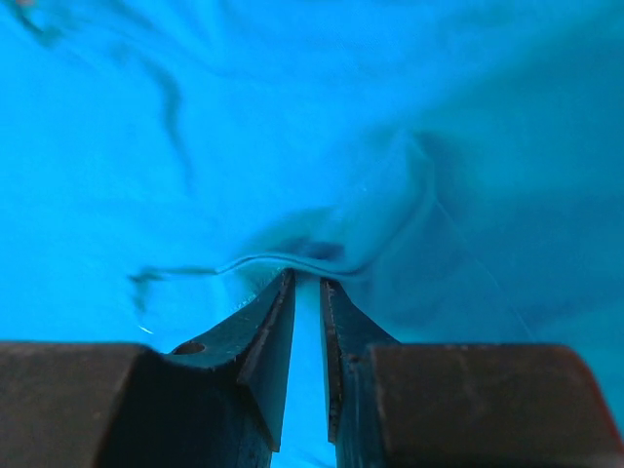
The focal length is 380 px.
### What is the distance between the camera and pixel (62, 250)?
Its depth is about 18.6cm.

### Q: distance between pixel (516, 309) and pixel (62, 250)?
Close to 20.5cm.

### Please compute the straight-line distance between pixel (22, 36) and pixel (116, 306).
Approximately 12.4cm.

